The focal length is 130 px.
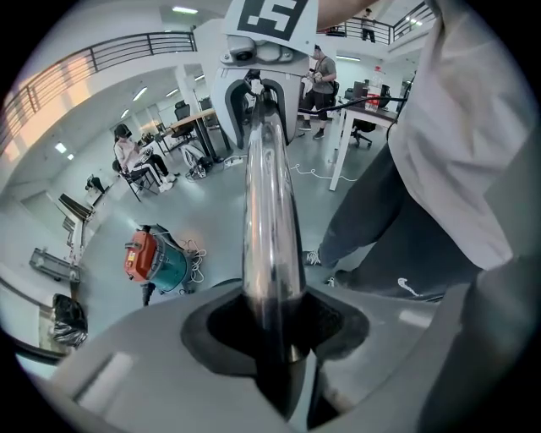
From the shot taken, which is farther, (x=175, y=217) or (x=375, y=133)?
(x=375, y=133)

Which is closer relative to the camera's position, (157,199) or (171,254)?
(171,254)

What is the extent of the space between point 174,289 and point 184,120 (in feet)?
6.30

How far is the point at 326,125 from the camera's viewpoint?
2.73m

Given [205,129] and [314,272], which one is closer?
[314,272]

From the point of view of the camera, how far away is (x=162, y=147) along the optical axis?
302.2cm

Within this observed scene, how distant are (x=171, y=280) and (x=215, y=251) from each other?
38.8 cm

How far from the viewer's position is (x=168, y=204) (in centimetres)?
139.8

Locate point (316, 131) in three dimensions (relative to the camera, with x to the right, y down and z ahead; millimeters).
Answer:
(934, -1872, 2420)

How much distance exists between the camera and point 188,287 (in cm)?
74.9

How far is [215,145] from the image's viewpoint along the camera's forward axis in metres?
2.47

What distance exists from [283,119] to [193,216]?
4.460 ft

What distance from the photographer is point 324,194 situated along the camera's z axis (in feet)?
3.97

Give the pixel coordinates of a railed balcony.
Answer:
(127, 47)

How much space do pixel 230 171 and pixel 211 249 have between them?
1122 millimetres

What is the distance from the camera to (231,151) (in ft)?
6.80

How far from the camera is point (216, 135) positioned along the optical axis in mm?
2984

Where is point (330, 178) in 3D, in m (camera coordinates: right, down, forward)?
(0.656, -0.449, 1.367)
